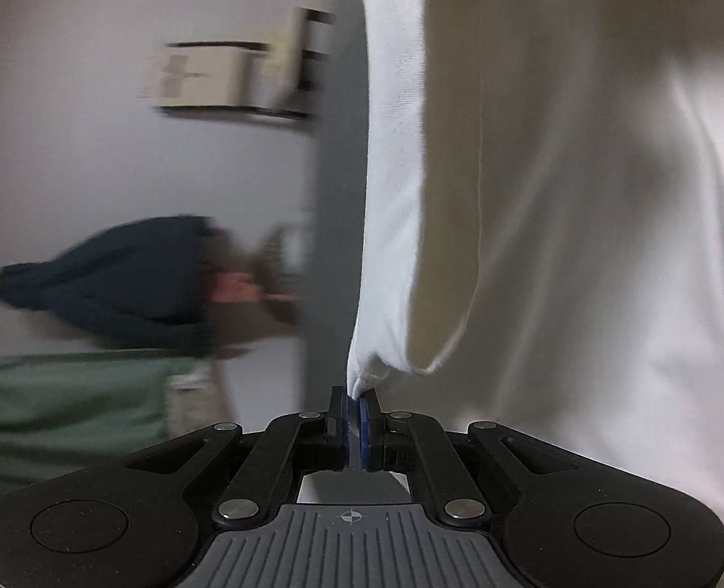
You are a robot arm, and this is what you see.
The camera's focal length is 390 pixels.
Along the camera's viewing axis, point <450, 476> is 0.07 m out.
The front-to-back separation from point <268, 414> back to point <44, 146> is 0.17 m.
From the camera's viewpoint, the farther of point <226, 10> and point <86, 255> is point <226, 10>.
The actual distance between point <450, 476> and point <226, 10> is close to 2.14 m.
